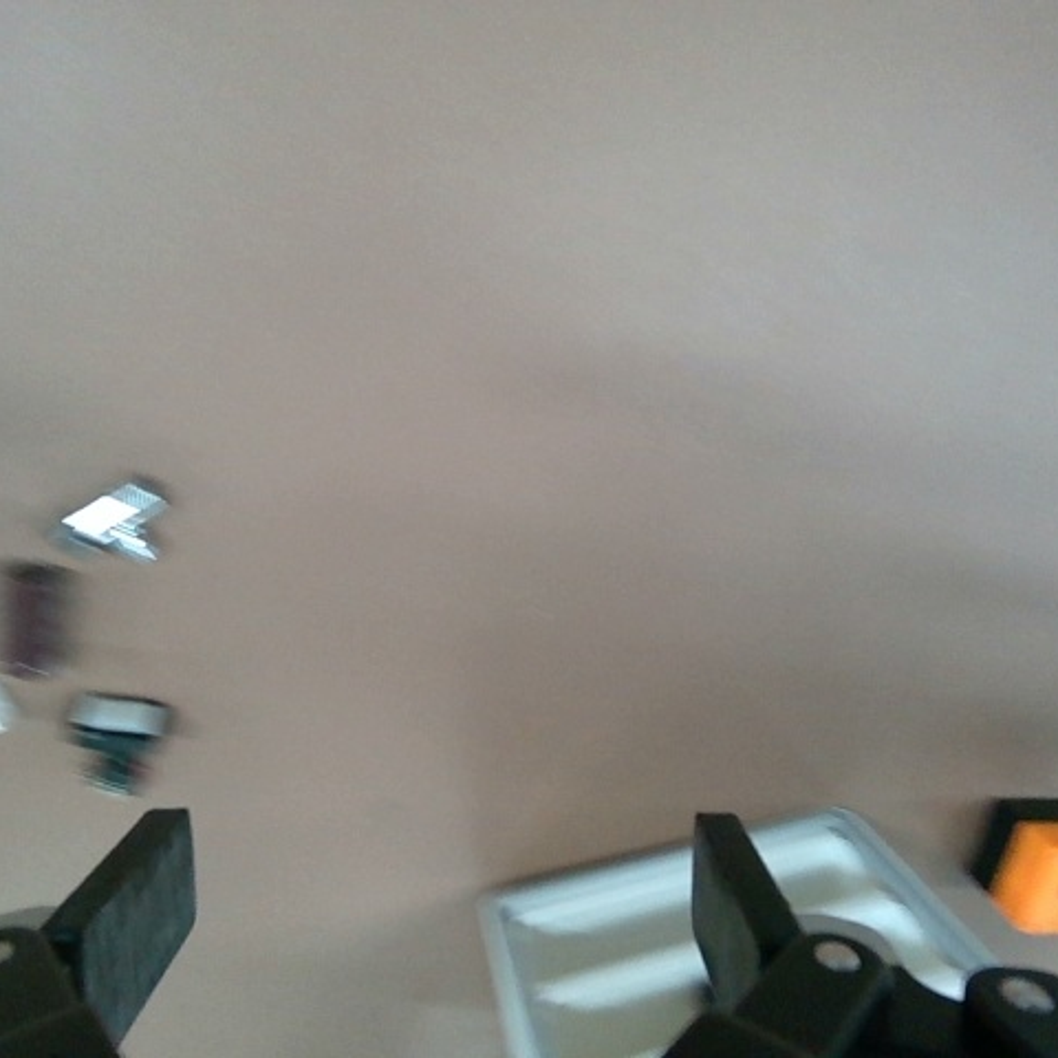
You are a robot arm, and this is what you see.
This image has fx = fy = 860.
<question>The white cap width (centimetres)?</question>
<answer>4.9</answer>
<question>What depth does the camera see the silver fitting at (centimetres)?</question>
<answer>47.4</answer>
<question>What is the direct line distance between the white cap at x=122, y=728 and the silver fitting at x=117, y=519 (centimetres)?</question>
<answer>12.6</answer>
